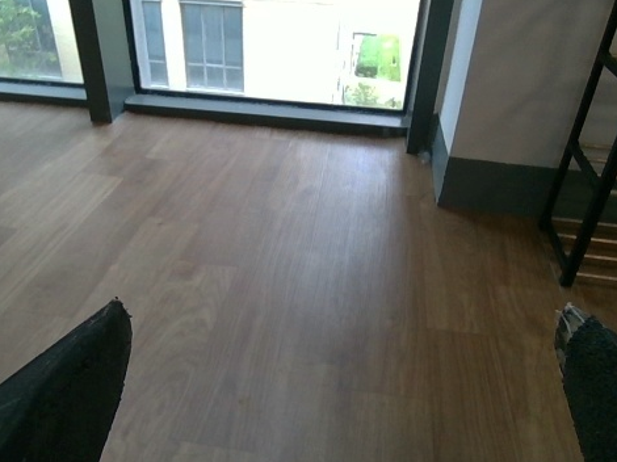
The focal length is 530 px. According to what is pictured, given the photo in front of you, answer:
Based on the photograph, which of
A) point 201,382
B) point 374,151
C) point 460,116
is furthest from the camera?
point 374,151

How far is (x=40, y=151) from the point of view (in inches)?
50.34

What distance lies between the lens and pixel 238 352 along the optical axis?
2.493ft

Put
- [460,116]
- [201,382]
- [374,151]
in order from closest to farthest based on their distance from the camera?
[201,382], [460,116], [374,151]

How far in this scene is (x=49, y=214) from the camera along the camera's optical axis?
3.373ft

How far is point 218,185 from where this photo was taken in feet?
3.855

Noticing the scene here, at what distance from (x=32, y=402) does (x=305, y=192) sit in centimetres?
111.1

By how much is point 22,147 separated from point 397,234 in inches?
37.59

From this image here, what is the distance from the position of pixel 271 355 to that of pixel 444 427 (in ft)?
0.821

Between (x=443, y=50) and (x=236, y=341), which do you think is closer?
(x=236, y=341)

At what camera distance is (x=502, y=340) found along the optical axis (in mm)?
806

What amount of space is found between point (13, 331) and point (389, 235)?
67.1 centimetres

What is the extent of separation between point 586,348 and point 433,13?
1260mm

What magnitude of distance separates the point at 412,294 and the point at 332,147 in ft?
1.997

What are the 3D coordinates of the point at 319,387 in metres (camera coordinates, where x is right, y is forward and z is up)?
(0.015, 0.721, -0.212)

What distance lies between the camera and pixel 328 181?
122.5 centimetres

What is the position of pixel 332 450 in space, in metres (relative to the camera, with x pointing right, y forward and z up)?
(0.029, 0.648, -0.267)

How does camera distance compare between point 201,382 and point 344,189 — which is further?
point 344,189

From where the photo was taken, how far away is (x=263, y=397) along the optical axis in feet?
2.308

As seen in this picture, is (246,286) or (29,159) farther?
(29,159)

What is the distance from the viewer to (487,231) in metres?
1.067

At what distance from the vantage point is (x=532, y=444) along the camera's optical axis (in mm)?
665

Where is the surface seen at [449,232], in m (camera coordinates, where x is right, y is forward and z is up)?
(0.281, 1.057, -0.003)
